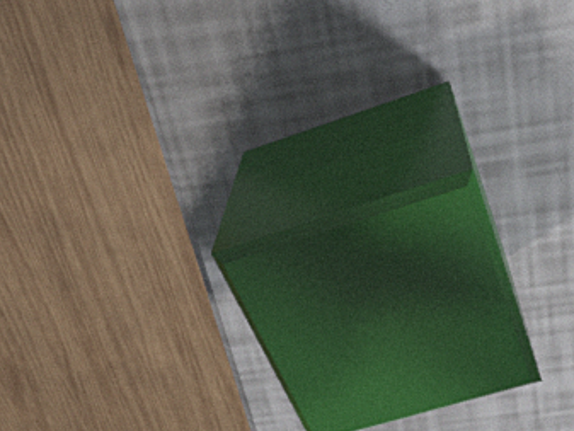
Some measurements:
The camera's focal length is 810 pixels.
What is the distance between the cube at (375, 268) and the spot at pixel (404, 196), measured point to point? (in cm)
1.1 cm
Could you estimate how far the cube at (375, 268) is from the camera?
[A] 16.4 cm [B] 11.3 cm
[B] 11.3 cm
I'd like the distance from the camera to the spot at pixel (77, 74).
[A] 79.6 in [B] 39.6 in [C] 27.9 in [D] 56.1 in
[B] 39.6 in
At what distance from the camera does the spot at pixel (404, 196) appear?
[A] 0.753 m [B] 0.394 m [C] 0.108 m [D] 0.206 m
[C] 0.108 m
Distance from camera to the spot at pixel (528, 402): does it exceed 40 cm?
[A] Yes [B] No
[B] No
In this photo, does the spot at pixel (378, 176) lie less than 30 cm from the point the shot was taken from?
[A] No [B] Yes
[B] Yes
